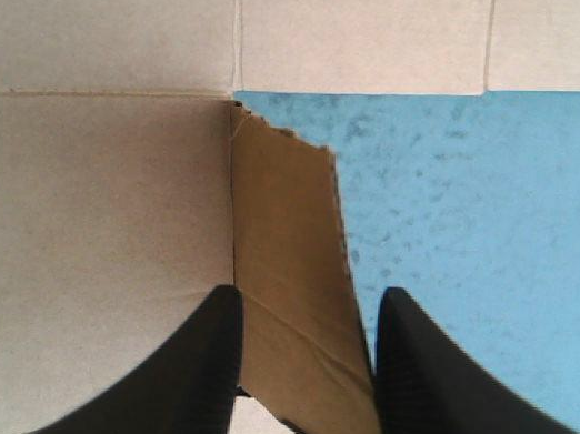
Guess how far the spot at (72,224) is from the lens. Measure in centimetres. Its depth is about 15.9 centimetres.
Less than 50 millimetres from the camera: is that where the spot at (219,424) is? no
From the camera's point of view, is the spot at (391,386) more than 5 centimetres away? yes
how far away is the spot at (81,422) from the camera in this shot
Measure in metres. 0.072 metres, roughly.
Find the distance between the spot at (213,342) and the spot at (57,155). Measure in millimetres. Roughly 88 millimetres in a straight line.
